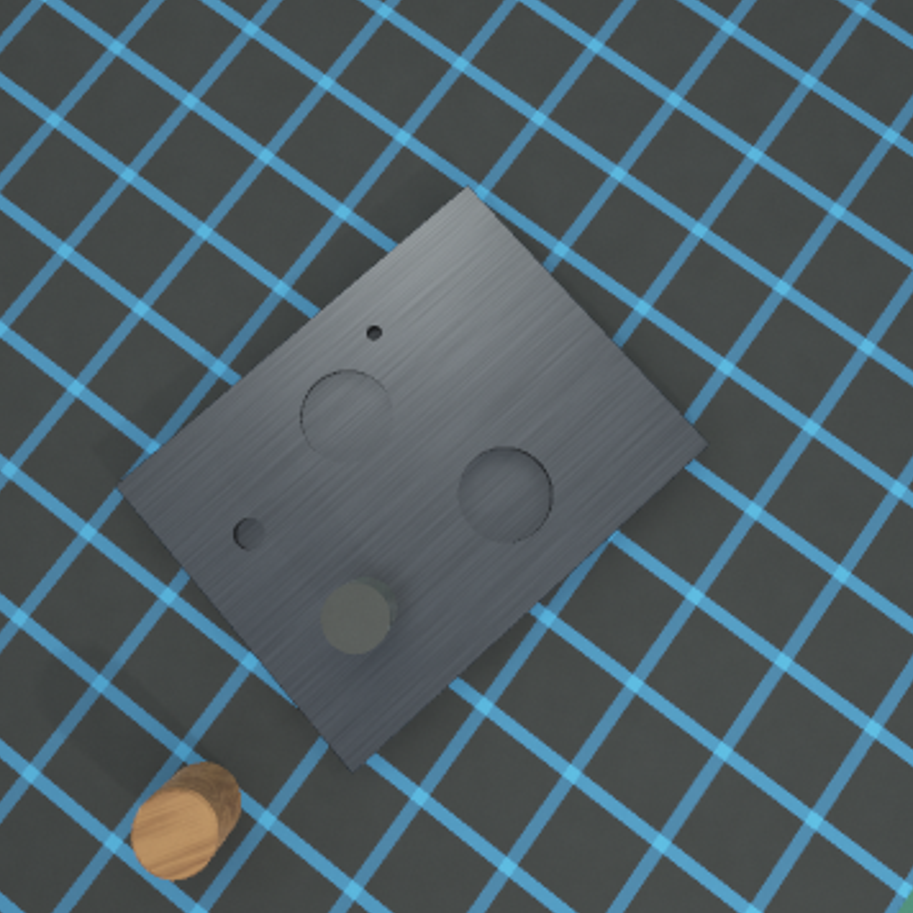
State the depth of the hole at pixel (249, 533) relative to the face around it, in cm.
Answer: About 0.7 centimeters
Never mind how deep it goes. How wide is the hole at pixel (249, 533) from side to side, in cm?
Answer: About 1.2 centimeters
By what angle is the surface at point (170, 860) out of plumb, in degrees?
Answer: About 90°
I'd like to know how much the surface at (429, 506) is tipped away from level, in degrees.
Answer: About 0°
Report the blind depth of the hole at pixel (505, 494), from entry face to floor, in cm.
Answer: About 0.9 centimeters
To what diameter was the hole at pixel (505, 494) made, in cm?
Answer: About 3.7 centimeters
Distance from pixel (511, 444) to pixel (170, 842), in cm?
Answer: About 18.4 centimeters
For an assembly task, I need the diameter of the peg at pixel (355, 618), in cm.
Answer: About 2.3 centimeters
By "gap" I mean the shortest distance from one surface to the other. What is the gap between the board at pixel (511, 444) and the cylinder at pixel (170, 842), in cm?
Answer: About 3.7 centimeters
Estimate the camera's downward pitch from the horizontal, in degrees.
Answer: About 86°
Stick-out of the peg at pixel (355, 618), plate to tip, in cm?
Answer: About 4.2 centimeters
